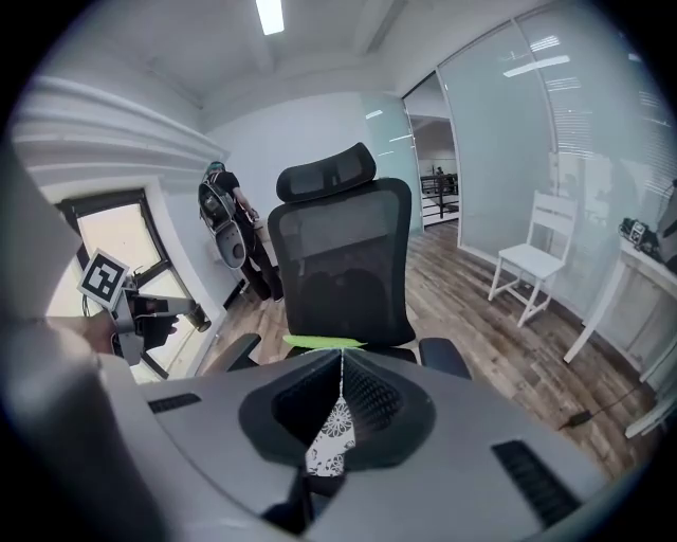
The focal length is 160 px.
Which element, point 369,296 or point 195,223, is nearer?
point 369,296

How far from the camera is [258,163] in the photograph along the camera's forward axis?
1814 millimetres

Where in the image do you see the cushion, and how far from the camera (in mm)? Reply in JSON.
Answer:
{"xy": [317, 342], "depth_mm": 589}

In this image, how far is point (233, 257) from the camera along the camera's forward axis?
137.6 cm

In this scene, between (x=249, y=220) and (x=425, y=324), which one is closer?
(x=425, y=324)

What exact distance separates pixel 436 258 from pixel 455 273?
381mm

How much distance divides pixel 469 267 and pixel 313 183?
179.0cm

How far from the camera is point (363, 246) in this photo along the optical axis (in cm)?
48.8

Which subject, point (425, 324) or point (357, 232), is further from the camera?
point (425, 324)

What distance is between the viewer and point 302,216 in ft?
1.760

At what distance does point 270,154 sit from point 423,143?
2.501m

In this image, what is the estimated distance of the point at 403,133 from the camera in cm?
191.4

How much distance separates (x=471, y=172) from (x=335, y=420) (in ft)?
7.532

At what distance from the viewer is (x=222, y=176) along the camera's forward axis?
119.0cm

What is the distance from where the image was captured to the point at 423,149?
7.312ft

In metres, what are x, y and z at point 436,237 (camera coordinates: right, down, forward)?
(1.534, -0.560, 2.325)

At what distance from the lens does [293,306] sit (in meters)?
0.583

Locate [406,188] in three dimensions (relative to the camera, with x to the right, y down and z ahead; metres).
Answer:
(0.198, -0.252, 0.430)
